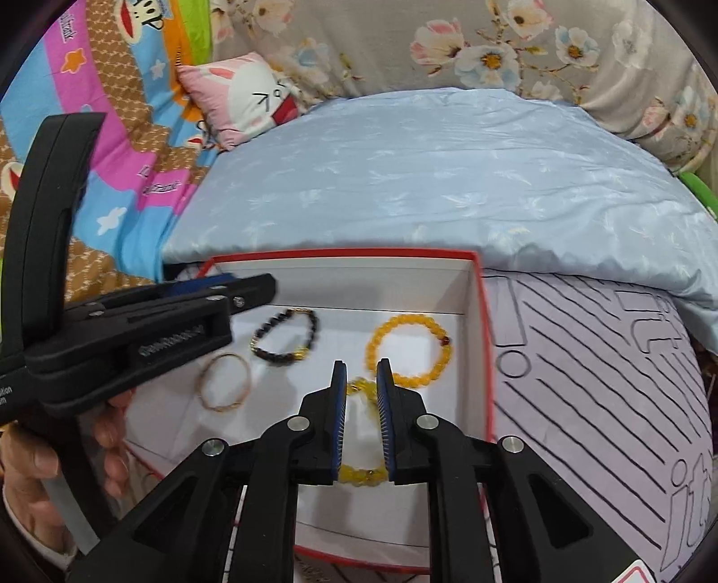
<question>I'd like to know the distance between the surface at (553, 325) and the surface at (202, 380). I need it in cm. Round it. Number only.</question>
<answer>31</answer>
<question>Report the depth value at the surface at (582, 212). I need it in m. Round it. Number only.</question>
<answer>0.24</answer>
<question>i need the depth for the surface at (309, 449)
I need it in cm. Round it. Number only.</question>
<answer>7</answer>
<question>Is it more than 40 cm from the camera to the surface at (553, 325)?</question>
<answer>no</answer>
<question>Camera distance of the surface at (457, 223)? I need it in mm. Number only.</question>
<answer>247</answer>
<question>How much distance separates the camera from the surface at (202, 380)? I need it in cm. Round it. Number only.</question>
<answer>22</answer>
